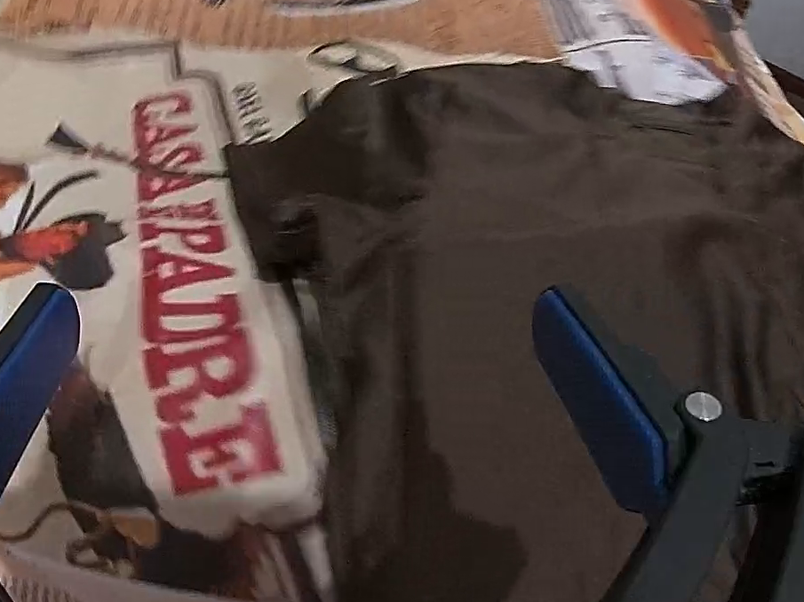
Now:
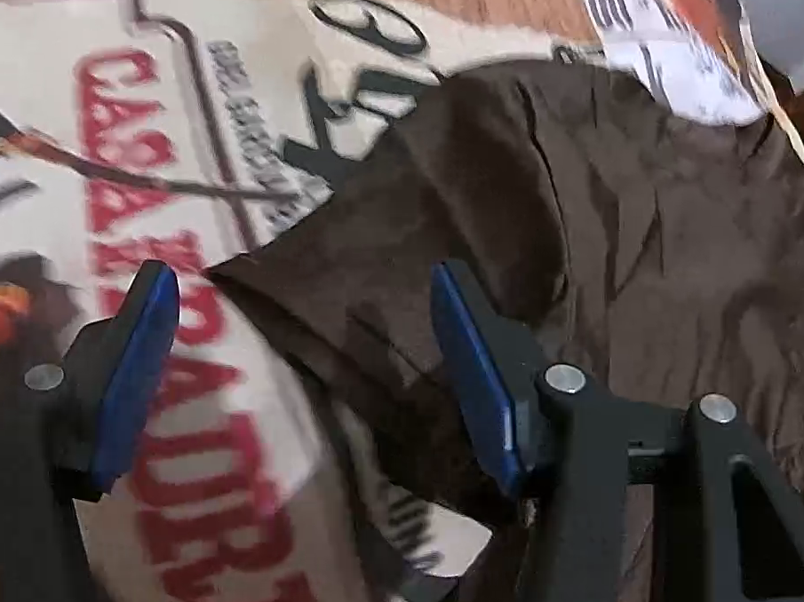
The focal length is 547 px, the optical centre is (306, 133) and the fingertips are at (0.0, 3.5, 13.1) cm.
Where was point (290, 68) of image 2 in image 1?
[292, 98]
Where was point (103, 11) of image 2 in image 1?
[152, 67]
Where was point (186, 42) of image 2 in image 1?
[215, 85]
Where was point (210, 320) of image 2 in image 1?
[216, 241]
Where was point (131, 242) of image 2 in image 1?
[167, 206]
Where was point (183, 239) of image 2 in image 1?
[205, 203]
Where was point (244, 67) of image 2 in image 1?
[258, 99]
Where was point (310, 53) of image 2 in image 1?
[308, 86]
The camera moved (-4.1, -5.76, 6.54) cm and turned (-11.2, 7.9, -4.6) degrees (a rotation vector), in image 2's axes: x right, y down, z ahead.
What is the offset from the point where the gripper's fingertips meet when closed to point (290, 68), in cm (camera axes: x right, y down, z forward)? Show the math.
In image 1: (292, 98)
Lens distortion: small
Corrected for the turn = (292, 98) rotated by (11.2, -7.9, 4.6) degrees = (221, -18)
Parallax in y = -18 − 68 = -86 px
Pixels from centre = -18 − 133 = -151 px
Depth = (focal length × move down − pixels from centre × move ahead) ÷ parallax = (547 × (-5.76) − (-151) × 6.54) ÷ (-86) = (-3150.72 − (-987.54)) ÷ (-86) = -2163.18 ÷ (-86) = 25.2 cm
Right of the camera = (x − centre x) × depth ÷ focal length = (290 − 306) × 25.2 ÷ 547 = -0.7 cm
Down from the camera = (y − centre y) × depth ÷ focal length = (68 − 133) × 25.2 ÷ 547 = -3.0 cm
Offset = (right, down, depth) − fingertips = (-0.7, -3.0, 25.2) − (0.0, 3.5, 13.1) = (-0.7, -6.5, 12.1) cm
Between the fingers? no
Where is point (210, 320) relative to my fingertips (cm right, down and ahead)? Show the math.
In image 1: (216, 241)
Lens distortion: small
Corrected for the turn = (216, 241) rotated by (11.2, -7.9, 4.6) degrees = (134, 124)
Parallax in y = 124 − 320 = -196 px
Pixels from centre = 124 − 133 = -9 px
Depth = (focal length × move down − pixels from centre × move ahead) ÷ parallax = (547 × (-5.76) − (-9) × 6.54) ÷ (-196) = (-3150.72 − (-58.86)) ÷ (-196) = -3091.86 ÷ (-196) = 15.8 cm
Right of the camera ≈ -2.9 cm
Down from the camera ≈ 5.7 cm
Offset = (right, down, depth) − fingertips = (-2.9, 5.7, 15.8) − (0.0, 3.5, 13.1) = (-2.9, 2.2, 2.7) cm
Between the fingers? no
